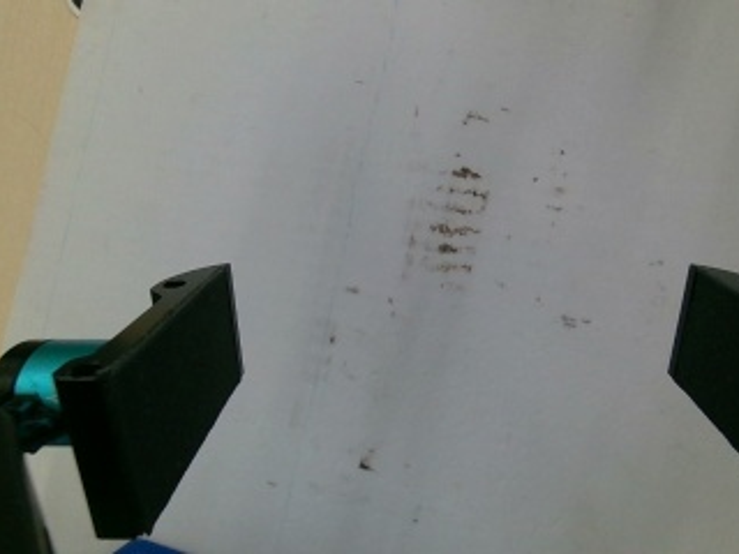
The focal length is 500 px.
Looking through the camera, the spot at pixel x=167, y=183 is about 323 mm away.
In this image, the depth of the spot at pixel x=596, y=502 is roughly 271 mm.
The actual distance between the spot at pixel x=467, y=271 and the spot at pixel x=449, y=361 is close to 53 mm.
As the crow flies, the spot at pixel x=596, y=502 to the spot at pixel x=606, y=160 is 194 mm.
When the spot at pixel x=31, y=388 and the spot at pixel x=467, y=271 are compared by distance to the camera, the closer is the spot at pixel x=31, y=388.
The scene depth at the spot at pixel x=444, y=430 is 288 mm.
